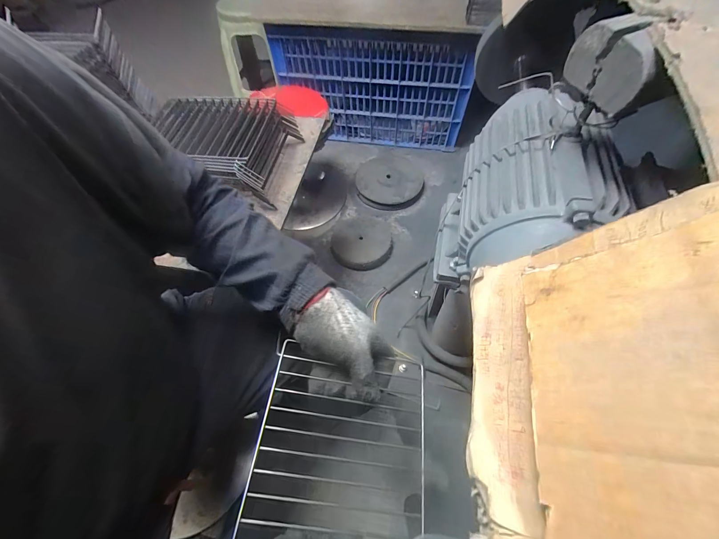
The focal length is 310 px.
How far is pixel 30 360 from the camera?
192mm

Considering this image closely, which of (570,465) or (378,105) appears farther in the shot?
(378,105)

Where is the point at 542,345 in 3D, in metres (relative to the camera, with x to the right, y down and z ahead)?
(0.108, 0.045, 0.183)

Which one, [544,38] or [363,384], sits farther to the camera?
[544,38]

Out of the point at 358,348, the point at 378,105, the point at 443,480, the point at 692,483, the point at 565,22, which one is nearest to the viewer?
the point at 692,483

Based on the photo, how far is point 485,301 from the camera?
266 mm

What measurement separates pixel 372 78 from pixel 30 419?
1.38 metres

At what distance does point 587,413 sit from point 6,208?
0.34 m

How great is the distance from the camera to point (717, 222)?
13.5 centimetres

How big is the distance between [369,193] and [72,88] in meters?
1.11

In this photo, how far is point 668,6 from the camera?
0.947 ft

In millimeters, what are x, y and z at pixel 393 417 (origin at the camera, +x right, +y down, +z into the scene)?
(96, 416, 866)

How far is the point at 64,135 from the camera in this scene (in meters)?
0.21

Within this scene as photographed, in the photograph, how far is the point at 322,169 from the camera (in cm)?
142.1

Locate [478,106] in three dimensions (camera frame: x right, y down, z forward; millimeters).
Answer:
(485, -668, 1262)

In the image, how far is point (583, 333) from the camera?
0.17m

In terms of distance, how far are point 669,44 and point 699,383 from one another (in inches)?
11.04

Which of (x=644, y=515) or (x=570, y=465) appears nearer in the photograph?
(x=644, y=515)

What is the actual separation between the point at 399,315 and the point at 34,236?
924 mm

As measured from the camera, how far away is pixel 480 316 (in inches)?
10.41

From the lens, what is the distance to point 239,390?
0.44 meters

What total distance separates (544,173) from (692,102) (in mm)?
158

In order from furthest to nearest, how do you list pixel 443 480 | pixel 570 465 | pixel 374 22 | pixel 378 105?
pixel 378 105, pixel 374 22, pixel 443 480, pixel 570 465
